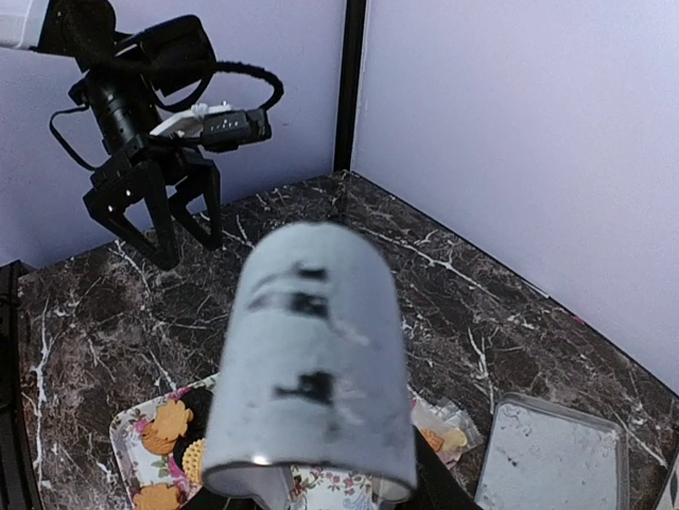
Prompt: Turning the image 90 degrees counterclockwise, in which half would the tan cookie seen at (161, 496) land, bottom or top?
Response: bottom

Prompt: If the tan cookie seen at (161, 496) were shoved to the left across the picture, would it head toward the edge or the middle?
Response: the edge

